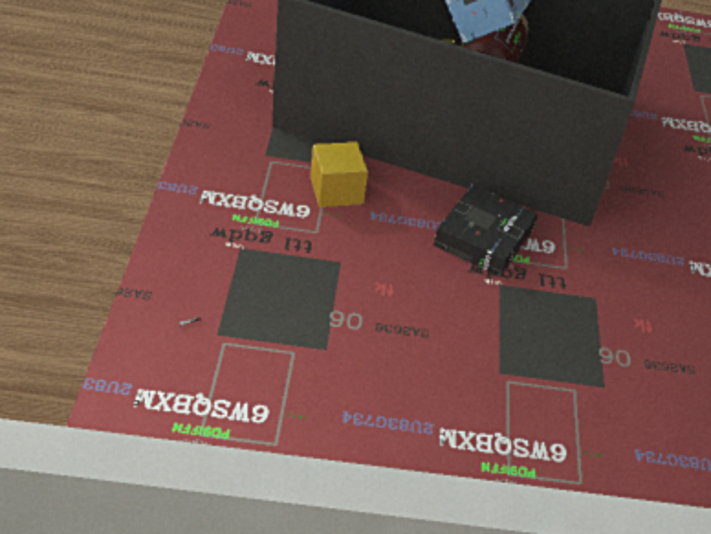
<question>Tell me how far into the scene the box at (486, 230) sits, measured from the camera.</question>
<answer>Roughly 103.4 cm.</answer>
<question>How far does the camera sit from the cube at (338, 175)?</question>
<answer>Roughly 104.4 cm.</answer>
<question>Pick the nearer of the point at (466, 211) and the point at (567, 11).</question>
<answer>The point at (466, 211).</answer>
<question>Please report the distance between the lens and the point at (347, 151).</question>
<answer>Roughly 106.7 cm.</answer>
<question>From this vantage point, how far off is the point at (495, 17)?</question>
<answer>Roughly 101.5 cm.</answer>
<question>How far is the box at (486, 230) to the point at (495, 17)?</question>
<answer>Roughly 21.8 cm.</answer>
